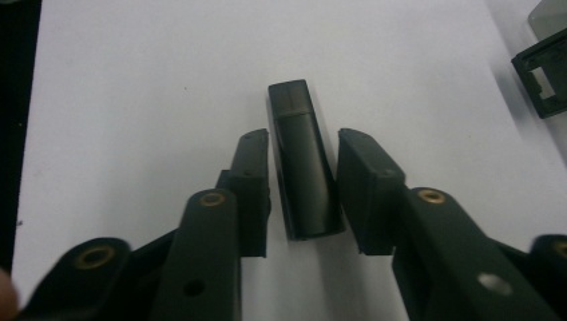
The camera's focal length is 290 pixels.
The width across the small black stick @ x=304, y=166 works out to 0.017 metres.
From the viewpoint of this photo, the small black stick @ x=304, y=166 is 0.096 metres away.
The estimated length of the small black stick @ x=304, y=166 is 0.060 metres.
